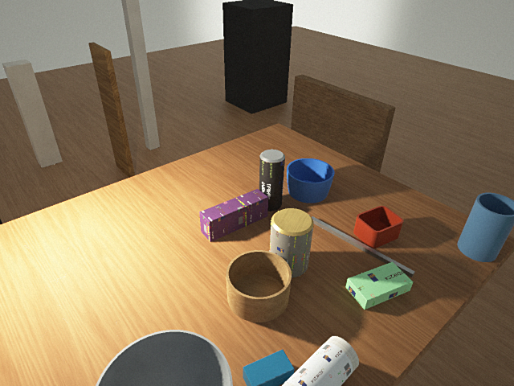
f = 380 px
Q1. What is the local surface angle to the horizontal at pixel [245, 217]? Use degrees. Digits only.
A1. 90

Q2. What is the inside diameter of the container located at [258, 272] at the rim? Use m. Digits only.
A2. 0.10

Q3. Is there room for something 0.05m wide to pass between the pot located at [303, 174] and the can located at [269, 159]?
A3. nope

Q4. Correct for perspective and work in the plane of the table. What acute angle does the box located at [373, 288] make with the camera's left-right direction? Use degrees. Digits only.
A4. 25

